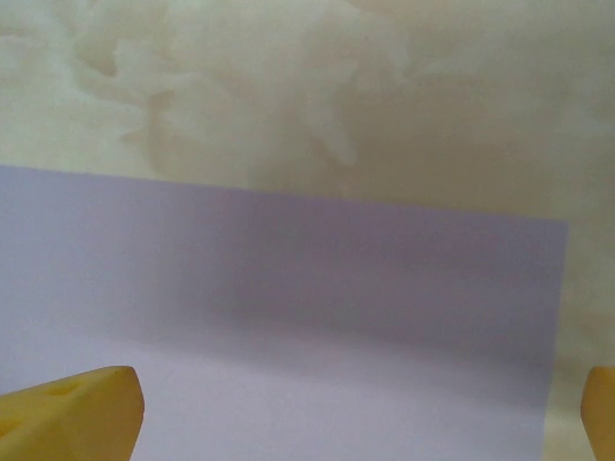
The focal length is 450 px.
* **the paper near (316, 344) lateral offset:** Left: 1.2 cm
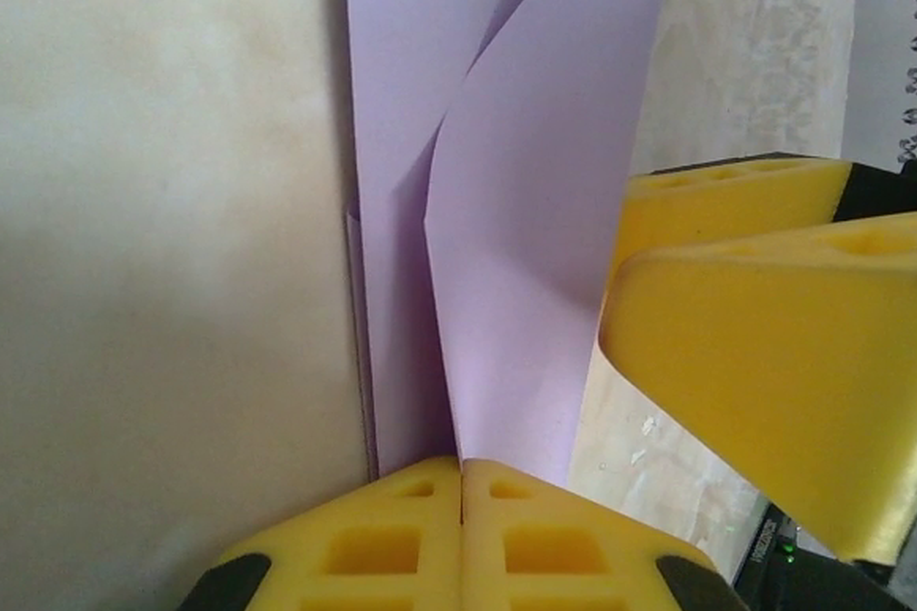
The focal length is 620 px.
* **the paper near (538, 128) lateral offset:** Right: 1.1 cm
